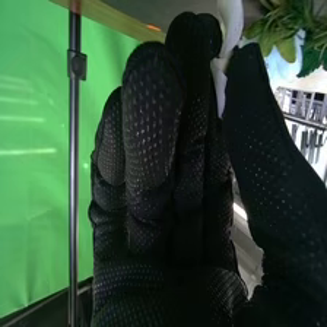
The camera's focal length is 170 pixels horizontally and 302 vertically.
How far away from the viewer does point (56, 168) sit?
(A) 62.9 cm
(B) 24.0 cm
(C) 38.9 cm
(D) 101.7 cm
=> D
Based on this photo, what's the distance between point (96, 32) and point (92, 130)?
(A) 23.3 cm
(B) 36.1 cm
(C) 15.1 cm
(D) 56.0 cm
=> B
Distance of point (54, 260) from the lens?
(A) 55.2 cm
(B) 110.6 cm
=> B
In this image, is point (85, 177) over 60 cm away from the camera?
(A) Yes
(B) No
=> A
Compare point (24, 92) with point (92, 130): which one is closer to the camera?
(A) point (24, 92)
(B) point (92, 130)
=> A
